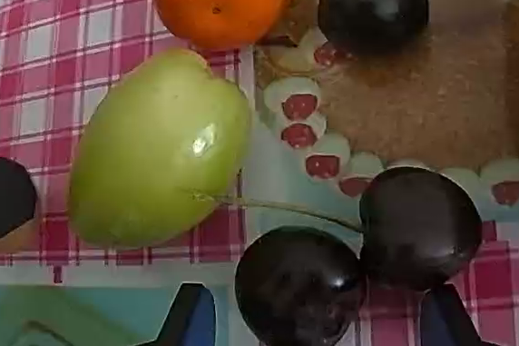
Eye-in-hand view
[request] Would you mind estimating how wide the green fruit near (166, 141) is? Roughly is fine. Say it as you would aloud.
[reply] Four centimetres
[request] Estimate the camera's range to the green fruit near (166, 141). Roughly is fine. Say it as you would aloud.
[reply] Twelve centimetres
